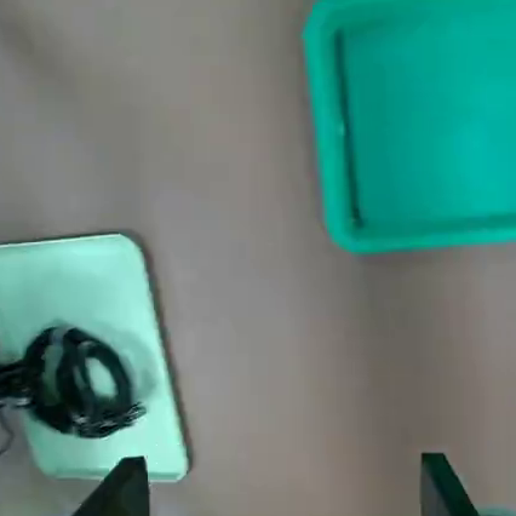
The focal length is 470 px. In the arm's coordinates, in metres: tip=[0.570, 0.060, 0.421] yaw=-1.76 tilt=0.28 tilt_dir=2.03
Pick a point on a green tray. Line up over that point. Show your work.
Green tray: pixel (477, 120)
Spot straight below the gripper: (385, 245)
Gap right in the image ≈ 0.090 m
Gap up in the image ≈ 0.131 m
Image right, in the arm's axes = (cos(yaw), sin(yaw)) = (cos(-1.76), sin(-1.76)) = (-0.188, -0.982)
Image up, in the arm's axes = (-sin(yaw), cos(yaw)) = (0.982, -0.188)
Move = gap right × image right + gap up × image up = 0.090 × (-0.188, -0.982) + 0.131 × (0.982, -0.188) = (0.112, -0.113) m
New position = tip + move = (0.570, 0.060) + (0.112, -0.113) = (0.682, -0.053) m
Distance to move = √(0.112² + (-0.113)²) = 0.159 m
Lined up before moving (within 0.02 m)? 0.159 ≥ 0.02, so no
